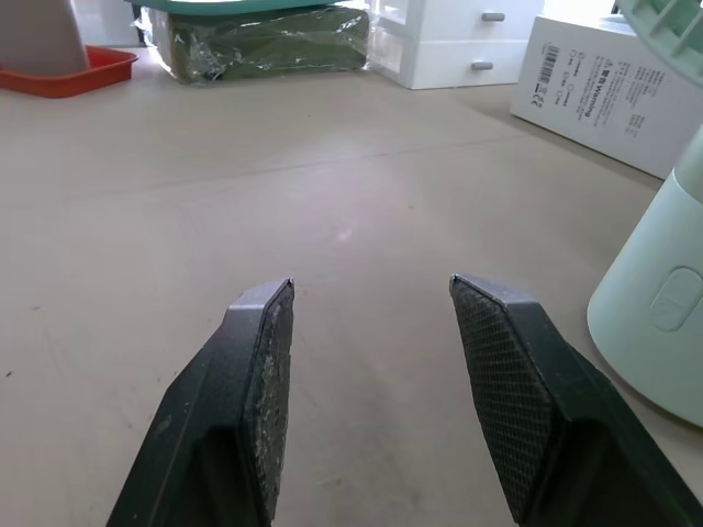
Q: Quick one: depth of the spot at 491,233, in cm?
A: 23.7
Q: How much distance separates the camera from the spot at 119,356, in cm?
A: 15.0
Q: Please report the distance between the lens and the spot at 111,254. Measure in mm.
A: 198
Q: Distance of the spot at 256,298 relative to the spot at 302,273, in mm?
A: 106
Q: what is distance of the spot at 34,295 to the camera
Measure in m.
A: 0.170
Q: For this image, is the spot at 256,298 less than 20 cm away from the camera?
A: yes
